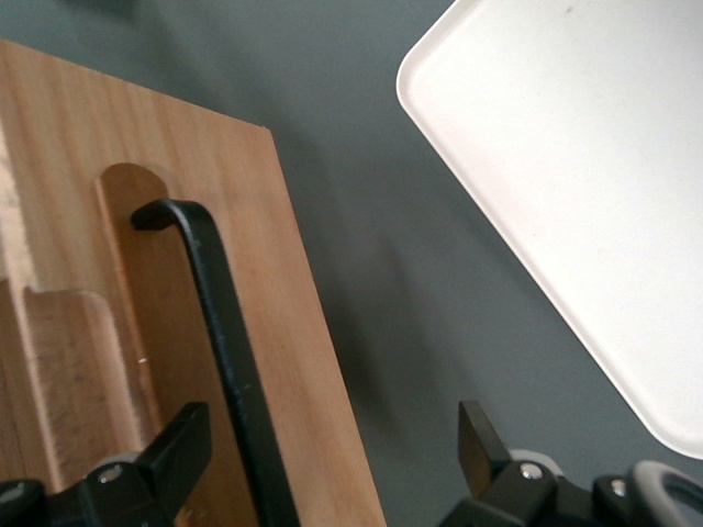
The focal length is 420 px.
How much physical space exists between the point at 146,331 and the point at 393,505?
0.36 m

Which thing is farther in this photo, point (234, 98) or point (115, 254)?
point (234, 98)

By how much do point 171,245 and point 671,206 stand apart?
31.6 cm

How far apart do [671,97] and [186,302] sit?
1.084 feet

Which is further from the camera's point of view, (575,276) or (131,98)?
(575,276)

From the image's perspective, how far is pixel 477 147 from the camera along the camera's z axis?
13.82 inches

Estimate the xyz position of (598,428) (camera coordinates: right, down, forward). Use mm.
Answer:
(185, 127, 322)

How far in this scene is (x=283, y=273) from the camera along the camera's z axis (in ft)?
0.82

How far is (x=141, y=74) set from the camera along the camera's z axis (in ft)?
1.86

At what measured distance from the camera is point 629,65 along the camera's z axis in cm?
29.4

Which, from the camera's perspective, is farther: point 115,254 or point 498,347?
point 498,347

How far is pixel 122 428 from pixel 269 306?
3.88 inches

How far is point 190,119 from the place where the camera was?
0.23 m

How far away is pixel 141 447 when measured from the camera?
144mm

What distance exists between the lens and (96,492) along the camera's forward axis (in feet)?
0.30

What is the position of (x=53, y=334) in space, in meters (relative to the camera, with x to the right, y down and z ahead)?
(-0.102, 0.024, 0.141)

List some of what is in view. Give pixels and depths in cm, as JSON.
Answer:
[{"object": "handle bar", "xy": [226, 329], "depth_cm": 15.3}]

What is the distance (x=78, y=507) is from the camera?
0.09 metres
